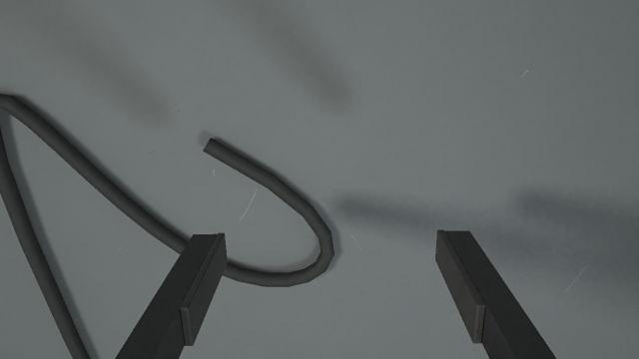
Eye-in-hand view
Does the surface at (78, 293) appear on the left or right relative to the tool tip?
left

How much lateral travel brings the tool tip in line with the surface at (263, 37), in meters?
left by 0.025

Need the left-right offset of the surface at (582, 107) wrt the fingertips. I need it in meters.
right by 0.104

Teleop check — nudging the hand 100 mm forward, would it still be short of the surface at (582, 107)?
Nope.

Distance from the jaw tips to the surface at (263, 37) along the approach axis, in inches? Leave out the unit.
2.2

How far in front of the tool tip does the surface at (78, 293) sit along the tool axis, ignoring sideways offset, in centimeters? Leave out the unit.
5.1

